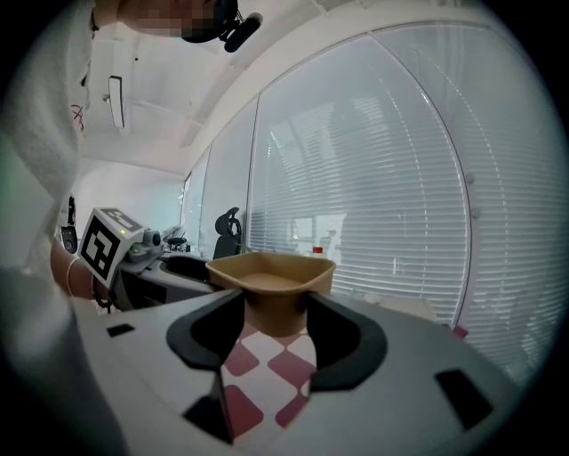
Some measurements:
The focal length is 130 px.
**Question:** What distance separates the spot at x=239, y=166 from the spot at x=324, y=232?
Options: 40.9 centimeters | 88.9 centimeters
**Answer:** 88.9 centimeters

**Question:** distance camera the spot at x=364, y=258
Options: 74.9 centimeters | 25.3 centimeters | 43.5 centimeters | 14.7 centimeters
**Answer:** 43.5 centimeters

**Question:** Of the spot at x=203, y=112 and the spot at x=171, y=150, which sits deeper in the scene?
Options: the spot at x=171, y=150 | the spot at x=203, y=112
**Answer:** the spot at x=171, y=150

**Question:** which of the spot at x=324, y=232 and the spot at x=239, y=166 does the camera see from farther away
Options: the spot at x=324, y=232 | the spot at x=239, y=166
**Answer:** the spot at x=239, y=166

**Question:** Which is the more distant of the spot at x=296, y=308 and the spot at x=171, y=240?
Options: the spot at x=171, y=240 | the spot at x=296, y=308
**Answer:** the spot at x=171, y=240

